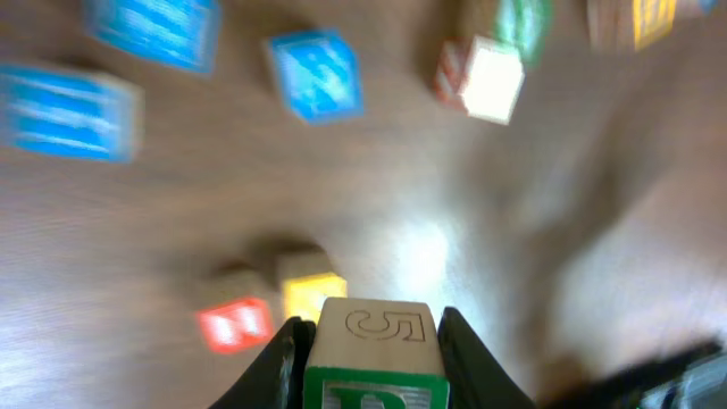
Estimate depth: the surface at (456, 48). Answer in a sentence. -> The distance from the camera to the surface at (456, 48) is 22.2 centimeters.
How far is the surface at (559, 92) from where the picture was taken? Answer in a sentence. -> From where the picture was taken, the surface at (559, 92) is about 26.0 centimeters away.
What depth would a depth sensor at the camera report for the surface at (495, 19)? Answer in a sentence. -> As far as I can tell, the surface at (495, 19) is 21.0 centimeters from the camera.
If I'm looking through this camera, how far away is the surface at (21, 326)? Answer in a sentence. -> The z-distance from the camera to the surface at (21, 326) is 19.6 centimeters.
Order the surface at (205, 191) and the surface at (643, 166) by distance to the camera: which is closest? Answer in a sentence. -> When the surface at (205, 191) and the surface at (643, 166) are compared by distance to the camera, the closer is the surface at (205, 191).
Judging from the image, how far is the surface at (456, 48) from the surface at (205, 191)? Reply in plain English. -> Straight-line distance, the surface at (456, 48) to the surface at (205, 191): 16.9 centimeters.
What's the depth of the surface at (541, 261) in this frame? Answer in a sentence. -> The camera sees the surface at (541, 261) at a depth of 31.7 centimeters.
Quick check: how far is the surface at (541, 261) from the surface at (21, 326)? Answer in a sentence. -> distance from the surface at (541, 261) to the surface at (21, 326) is roughly 35.8 centimeters
